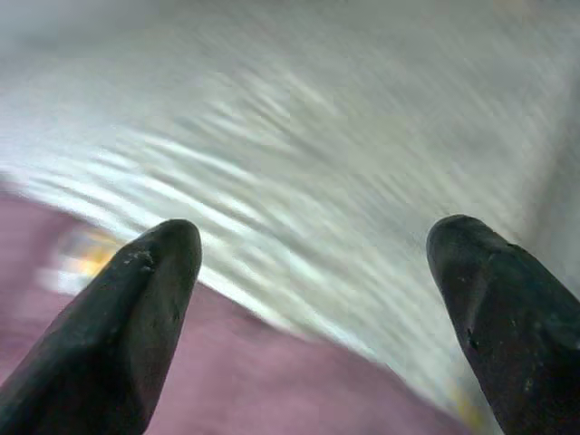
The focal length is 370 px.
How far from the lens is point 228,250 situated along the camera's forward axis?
41.0 cm

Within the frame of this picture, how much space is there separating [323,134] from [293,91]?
0.163 meters

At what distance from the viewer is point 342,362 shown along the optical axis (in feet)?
0.869

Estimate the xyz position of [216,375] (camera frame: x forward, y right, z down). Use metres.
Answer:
(0.274, -0.057, 0.118)

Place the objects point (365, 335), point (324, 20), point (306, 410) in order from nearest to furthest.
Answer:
point (306, 410) < point (365, 335) < point (324, 20)

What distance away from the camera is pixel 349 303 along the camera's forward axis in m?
0.330

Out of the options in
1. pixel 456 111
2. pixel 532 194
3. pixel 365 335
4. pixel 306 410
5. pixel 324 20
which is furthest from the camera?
pixel 324 20

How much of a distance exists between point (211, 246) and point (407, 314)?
226 mm

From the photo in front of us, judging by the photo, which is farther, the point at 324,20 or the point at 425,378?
the point at 324,20

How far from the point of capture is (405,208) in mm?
393

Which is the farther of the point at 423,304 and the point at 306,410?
the point at 423,304

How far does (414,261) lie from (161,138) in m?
0.484

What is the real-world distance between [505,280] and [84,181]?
64.9 centimetres

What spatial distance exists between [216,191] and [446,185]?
0.285 metres

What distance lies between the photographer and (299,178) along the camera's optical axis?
1.546 ft

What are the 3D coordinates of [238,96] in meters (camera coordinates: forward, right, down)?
(0.689, -0.101, -0.225)

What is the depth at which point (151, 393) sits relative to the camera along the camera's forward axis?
0.072 m

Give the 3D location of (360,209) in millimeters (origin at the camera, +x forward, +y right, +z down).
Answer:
(408, 74, -8)

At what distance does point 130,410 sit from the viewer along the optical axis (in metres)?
0.064

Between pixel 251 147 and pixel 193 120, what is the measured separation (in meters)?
0.171

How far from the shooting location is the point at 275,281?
0.366 m

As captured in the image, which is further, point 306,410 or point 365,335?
point 365,335

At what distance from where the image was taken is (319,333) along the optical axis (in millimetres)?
317
